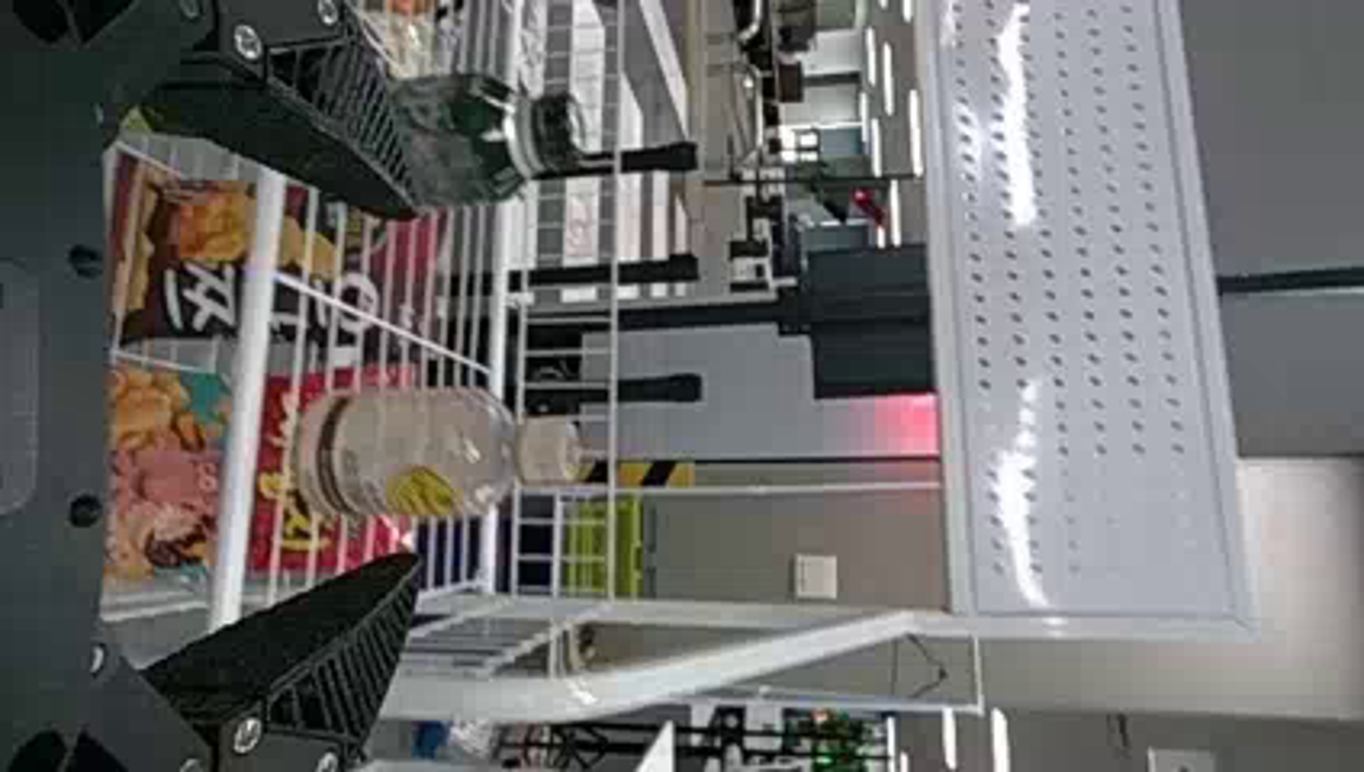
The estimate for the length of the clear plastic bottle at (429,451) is 13.1 centimetres.
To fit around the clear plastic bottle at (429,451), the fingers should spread 5.9 centimetres.
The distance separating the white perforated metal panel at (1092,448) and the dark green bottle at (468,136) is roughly 44.5 centimetres.
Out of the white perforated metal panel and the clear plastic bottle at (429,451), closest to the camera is the clear plastic bottle.
